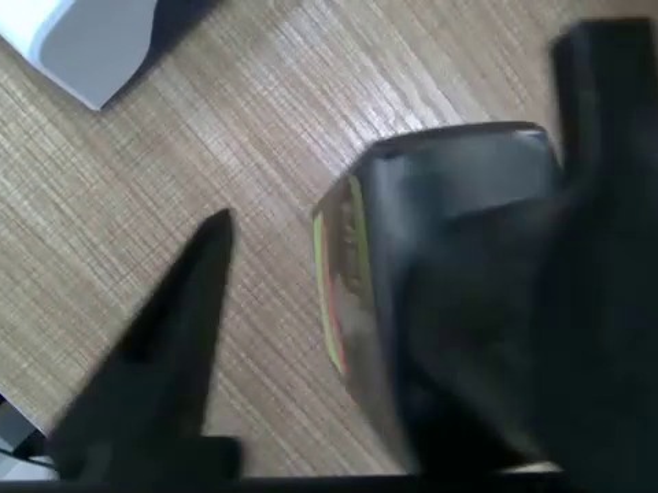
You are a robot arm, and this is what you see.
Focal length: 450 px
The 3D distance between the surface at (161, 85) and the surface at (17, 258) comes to 83 millimetres.
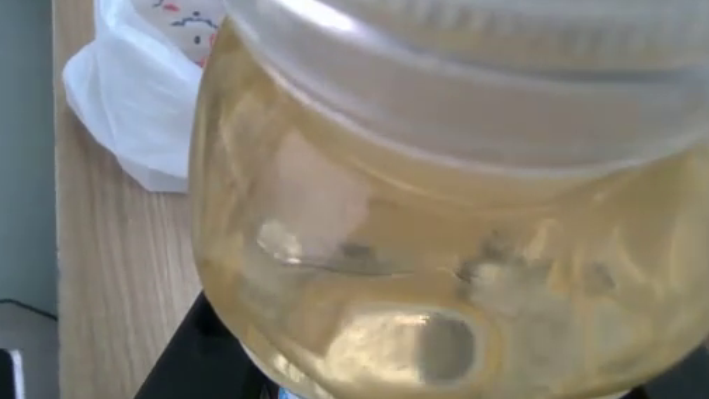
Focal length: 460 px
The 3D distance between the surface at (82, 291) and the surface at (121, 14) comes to 164 millimetres.
